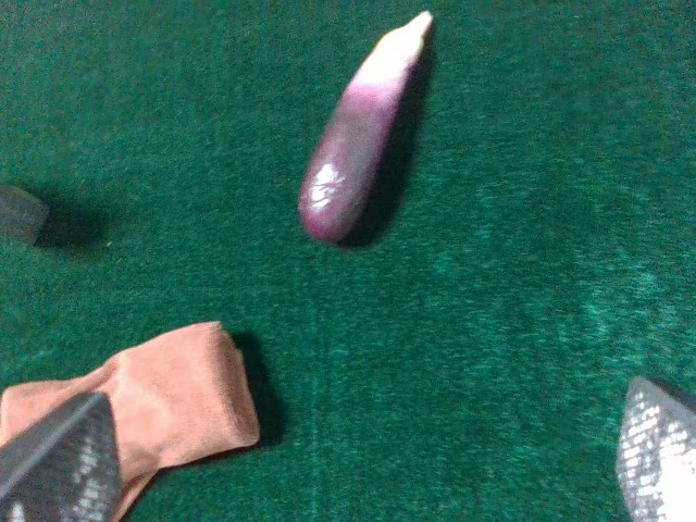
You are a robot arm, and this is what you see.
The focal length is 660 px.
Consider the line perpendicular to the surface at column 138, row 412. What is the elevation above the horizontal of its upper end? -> ~76°
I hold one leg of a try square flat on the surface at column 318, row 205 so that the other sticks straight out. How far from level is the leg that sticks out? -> ~67°
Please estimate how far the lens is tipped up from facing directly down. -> ~15°
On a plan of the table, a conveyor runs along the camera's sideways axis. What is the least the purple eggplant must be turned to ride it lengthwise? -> ~72°
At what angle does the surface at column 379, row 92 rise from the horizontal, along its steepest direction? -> ~17°
